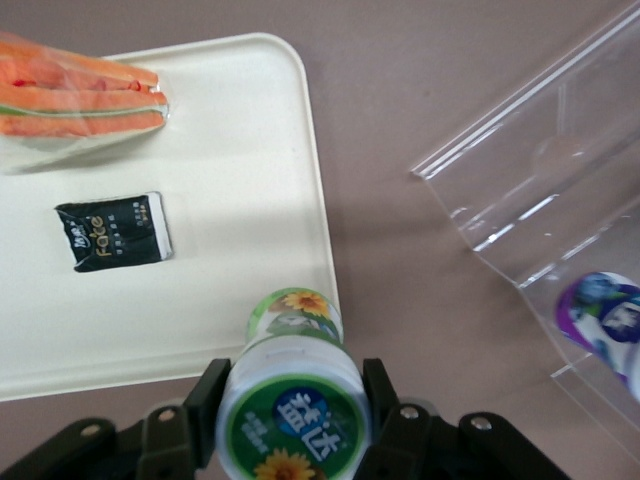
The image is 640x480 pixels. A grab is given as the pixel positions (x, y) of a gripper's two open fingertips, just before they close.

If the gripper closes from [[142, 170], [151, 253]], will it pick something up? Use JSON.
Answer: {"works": false, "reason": "finger_hits_object"}

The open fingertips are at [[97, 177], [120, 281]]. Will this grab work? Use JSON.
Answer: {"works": false, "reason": "blocked"}

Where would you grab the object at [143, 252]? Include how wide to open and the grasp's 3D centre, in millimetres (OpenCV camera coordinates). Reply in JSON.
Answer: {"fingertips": [[115, 188], [132, 268]], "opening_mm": 68, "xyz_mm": [-164, -9, 314]}

